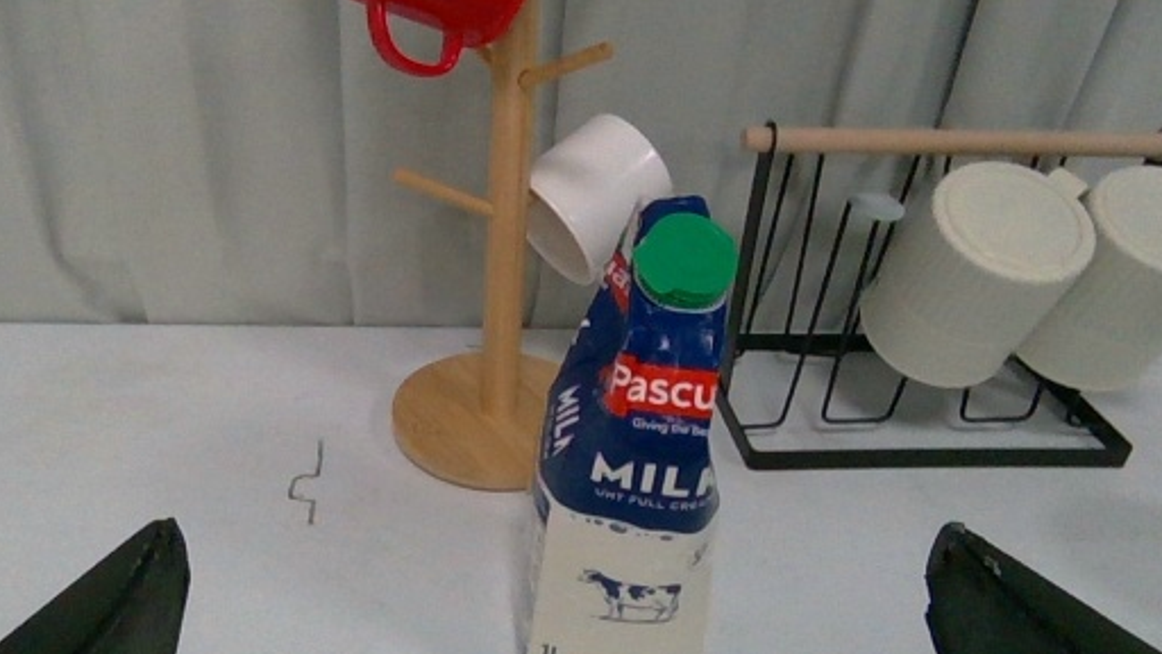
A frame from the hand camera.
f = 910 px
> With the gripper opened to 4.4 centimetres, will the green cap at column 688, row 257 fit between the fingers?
yes
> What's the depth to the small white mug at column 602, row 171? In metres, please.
0.469
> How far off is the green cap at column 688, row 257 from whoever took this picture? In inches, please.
11.3
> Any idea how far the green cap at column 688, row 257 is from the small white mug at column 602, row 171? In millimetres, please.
193
